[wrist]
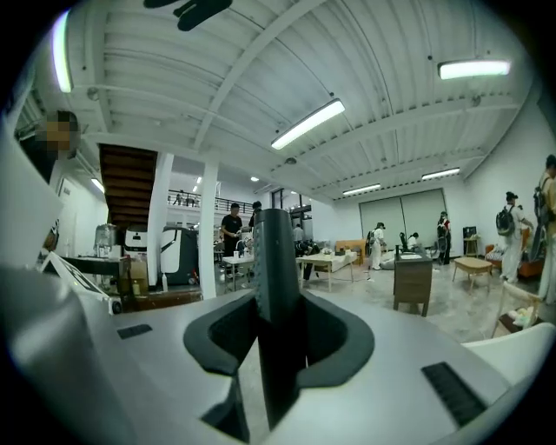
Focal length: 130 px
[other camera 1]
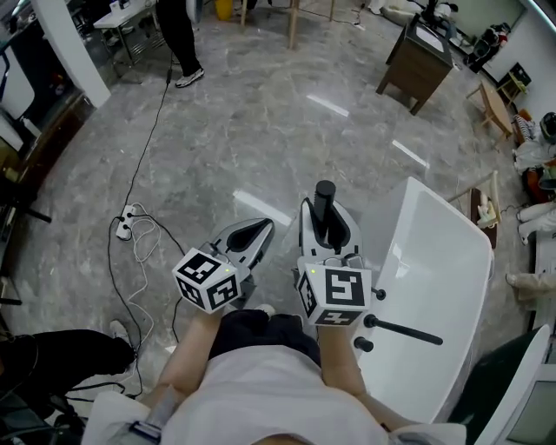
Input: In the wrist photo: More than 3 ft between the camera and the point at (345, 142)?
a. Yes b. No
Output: a
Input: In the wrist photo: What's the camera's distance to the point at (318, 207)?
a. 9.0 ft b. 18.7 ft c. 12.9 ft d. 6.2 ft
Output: b
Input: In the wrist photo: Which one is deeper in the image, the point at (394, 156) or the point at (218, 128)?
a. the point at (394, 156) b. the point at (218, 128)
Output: a
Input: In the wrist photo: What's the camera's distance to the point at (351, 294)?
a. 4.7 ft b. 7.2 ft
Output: b
